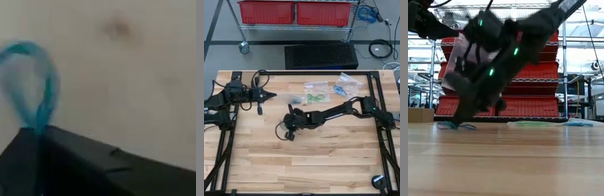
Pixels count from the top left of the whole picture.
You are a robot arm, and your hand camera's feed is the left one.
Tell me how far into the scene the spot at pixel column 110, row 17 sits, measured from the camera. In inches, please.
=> 5.4 inches
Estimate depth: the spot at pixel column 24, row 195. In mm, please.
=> 66 millimeters
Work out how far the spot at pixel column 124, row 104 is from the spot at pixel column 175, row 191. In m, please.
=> 0.065 meters
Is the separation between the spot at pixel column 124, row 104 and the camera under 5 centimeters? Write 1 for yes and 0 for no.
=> 0
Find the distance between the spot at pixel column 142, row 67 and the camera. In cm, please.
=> 13.1 centimeters
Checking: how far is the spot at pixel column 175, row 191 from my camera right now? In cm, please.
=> 6.1 centimeters
